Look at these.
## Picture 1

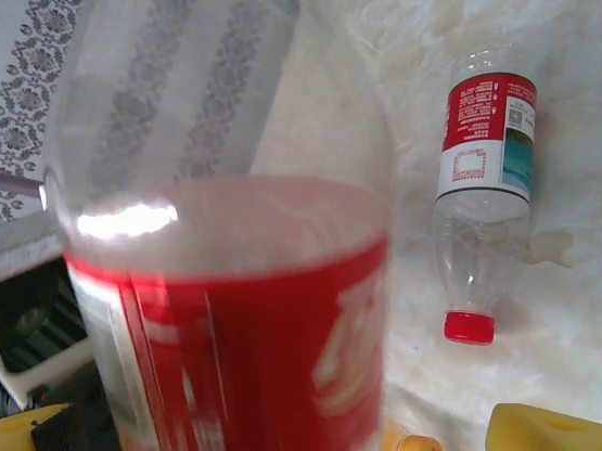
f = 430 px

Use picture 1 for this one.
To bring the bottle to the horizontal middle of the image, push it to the left.
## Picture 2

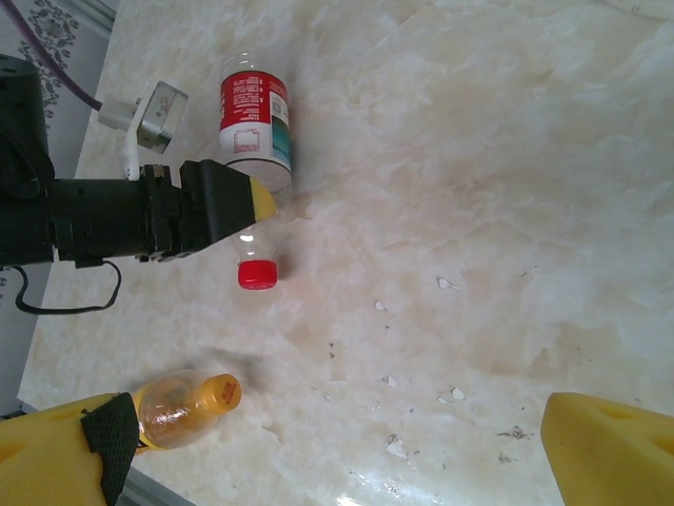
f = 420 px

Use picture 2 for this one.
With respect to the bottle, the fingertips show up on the right side of the frame.
